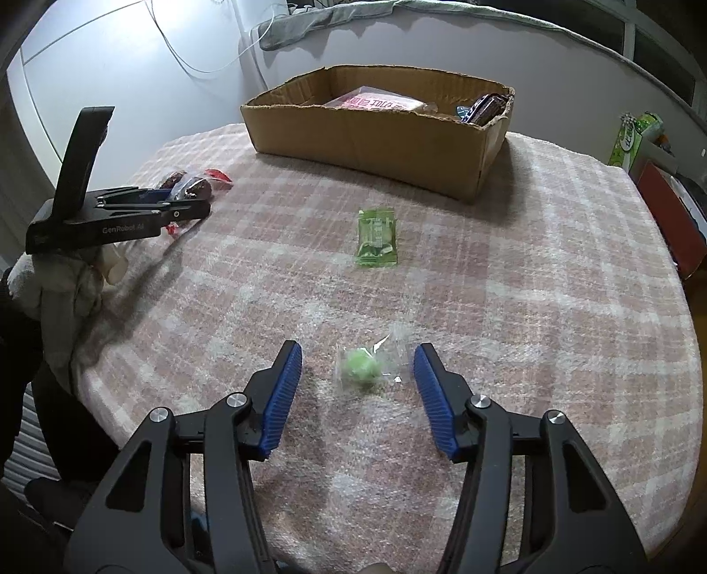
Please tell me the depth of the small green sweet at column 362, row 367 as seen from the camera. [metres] Approximately 0.126 metres.
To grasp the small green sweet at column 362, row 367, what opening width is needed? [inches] Best guess: 0.6 inches.
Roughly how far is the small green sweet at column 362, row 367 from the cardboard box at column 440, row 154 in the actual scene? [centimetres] Just about 14.4 centimetres.
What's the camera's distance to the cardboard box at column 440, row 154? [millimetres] It's 165 millimetres away.
